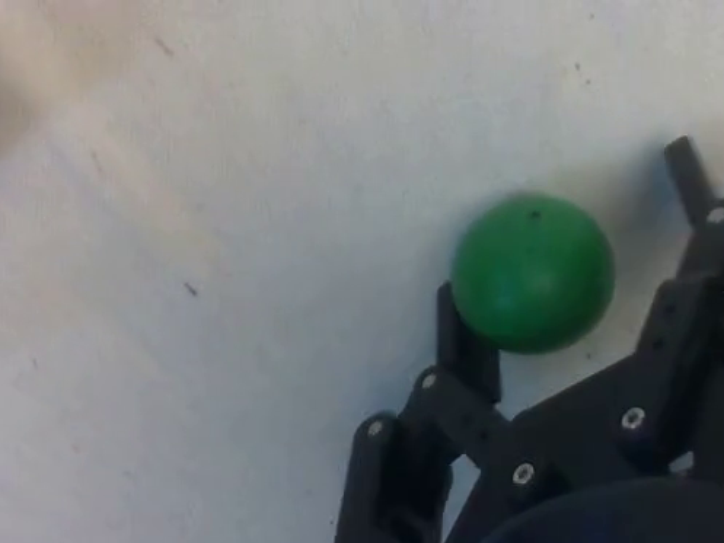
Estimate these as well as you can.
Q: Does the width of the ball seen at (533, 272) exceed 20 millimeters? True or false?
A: True.
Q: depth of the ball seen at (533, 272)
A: It's roughly 221 millimeters from the lens.
